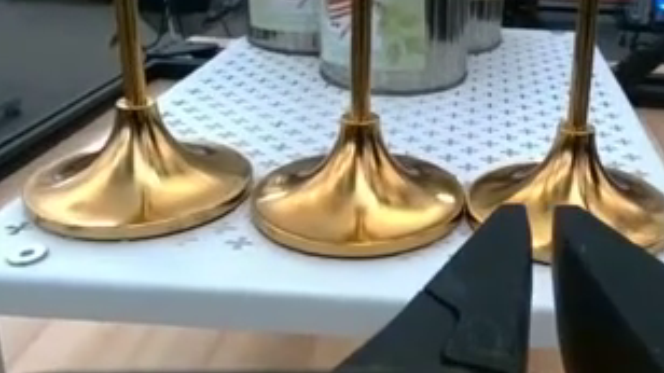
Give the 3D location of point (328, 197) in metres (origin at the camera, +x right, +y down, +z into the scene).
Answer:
(0.000, 0.003, 0.210)

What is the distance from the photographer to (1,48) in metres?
3.954

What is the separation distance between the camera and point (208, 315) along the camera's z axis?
0.640 ft

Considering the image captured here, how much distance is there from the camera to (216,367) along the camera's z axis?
0.382 m

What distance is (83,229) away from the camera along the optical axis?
0.216 metres

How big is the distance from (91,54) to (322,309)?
3.934 m

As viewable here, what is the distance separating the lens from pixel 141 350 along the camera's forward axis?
1.307 ft

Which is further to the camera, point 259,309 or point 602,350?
point 259,309

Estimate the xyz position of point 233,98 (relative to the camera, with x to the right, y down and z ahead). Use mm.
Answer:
(-43, -41, 333)

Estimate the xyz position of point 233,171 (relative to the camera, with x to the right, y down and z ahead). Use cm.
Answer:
(-3.1, -0.5, 24.4)

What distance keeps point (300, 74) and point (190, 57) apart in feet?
1.593

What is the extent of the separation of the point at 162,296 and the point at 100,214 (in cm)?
3.7

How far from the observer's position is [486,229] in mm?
93

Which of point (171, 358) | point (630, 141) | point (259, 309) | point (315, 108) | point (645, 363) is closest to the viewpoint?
point (645, 363)

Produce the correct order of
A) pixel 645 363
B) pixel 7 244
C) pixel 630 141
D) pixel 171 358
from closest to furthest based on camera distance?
pixel 645 363 < pixel 7 244 < pixel 630 141 < pixel 171 358

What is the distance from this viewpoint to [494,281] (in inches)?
3.02

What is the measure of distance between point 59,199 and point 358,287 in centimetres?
9.6

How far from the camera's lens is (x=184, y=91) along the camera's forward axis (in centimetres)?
34.1

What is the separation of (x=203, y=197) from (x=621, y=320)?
0.568 feet

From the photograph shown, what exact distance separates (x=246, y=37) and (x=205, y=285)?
0.258m

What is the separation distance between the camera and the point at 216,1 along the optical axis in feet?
9.290

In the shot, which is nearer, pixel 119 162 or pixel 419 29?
pixel 119 162

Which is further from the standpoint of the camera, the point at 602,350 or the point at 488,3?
the point at 488,3
